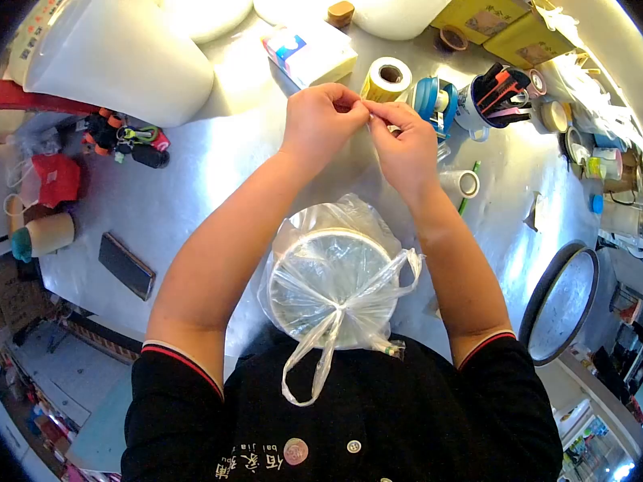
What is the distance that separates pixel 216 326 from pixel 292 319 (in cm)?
7.5

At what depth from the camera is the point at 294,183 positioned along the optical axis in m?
0.227

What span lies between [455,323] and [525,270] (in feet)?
1.080

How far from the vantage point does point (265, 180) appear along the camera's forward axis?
8.83 inches

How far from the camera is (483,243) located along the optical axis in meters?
0.404

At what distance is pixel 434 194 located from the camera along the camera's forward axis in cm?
23.6

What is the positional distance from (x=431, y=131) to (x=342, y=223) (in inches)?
5.35

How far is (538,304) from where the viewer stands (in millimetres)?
432

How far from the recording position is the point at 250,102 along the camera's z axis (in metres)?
0.349

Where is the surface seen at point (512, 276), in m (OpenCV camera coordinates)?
(0.416, 0.075, 0.416)

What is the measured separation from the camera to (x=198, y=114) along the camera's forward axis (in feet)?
1.155

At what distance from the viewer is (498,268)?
412 millimetres

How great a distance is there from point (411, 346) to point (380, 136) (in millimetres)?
384

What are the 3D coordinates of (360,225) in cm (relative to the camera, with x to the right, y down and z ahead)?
(3.9, -1.6, 24.6)

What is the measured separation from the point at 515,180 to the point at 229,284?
55.8 cm

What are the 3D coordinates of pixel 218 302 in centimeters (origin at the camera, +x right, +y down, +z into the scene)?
(-9.5, 5.6, 21.0)

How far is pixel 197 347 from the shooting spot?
18.9 cm

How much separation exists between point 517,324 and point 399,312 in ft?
1.147
